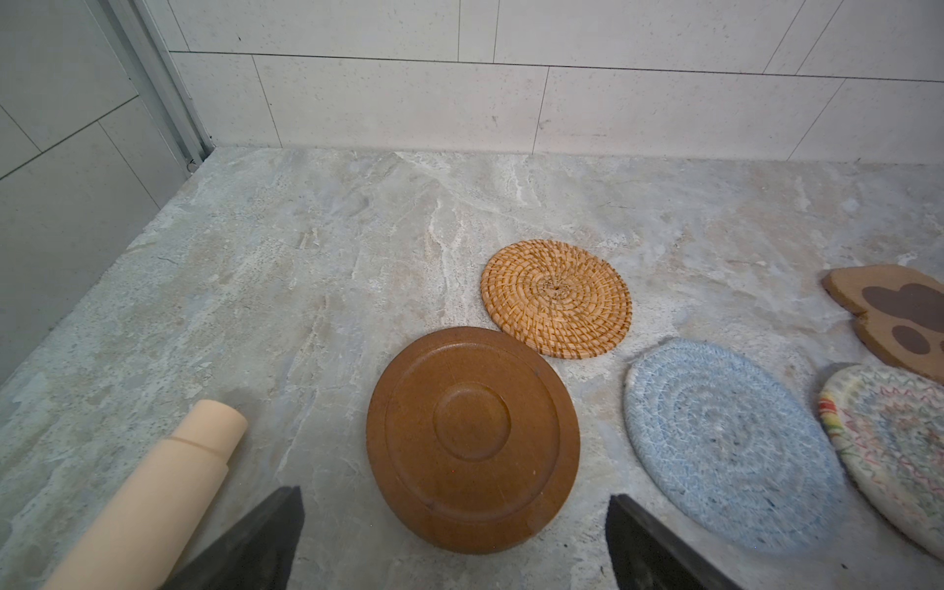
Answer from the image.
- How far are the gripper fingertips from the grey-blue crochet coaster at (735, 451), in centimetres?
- about 16.4 centimetres
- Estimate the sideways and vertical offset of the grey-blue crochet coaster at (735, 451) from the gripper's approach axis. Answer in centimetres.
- right 14.5 centimetres, down 4.7 centimetres
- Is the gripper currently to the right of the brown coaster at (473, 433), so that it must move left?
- nope
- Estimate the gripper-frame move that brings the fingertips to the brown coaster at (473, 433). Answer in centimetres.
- right 1.1 centimetres, down 4.2 centimetres, forward 6.7 centimetres
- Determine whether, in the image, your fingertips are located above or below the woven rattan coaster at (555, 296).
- below
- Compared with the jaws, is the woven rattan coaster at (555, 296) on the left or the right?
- right
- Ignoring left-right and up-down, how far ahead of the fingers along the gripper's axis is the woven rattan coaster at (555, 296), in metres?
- about 0.155 metres
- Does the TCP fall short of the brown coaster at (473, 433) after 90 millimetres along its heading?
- nope
